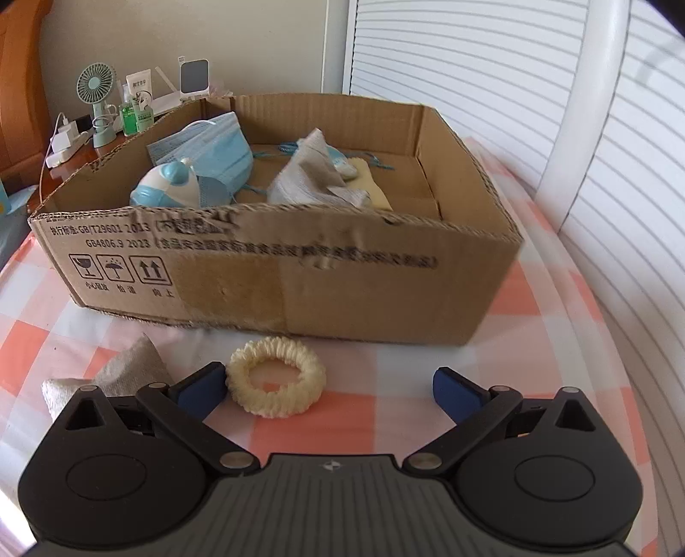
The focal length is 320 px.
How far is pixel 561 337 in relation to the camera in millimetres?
165

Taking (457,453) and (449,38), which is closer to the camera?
(457,453)

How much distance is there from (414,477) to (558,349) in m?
0.158

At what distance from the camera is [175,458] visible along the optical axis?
0.181 ft

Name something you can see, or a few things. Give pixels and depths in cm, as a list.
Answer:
- box (299,291): 13.3 cm
- table (536,308): 18.1 cm
- cream scrunchie (275,388): 14.3 cm

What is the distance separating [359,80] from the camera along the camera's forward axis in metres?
0.716

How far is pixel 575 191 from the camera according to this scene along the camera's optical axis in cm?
25.2

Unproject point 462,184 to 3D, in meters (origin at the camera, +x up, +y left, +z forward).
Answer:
(0.067, -0.078, 0.179)

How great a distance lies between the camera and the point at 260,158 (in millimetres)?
286

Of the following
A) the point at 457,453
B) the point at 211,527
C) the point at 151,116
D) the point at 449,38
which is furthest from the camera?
the point at 151,116

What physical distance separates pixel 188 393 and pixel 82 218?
0.092 meters

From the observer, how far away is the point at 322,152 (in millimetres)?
180

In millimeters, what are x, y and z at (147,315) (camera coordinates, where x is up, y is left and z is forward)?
(-12, 105, 157)

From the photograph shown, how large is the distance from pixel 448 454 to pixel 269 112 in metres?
0.333

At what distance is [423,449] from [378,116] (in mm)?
310

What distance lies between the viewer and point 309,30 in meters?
0.669

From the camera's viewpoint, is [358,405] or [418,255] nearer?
[418,255]

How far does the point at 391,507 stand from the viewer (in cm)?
4.6
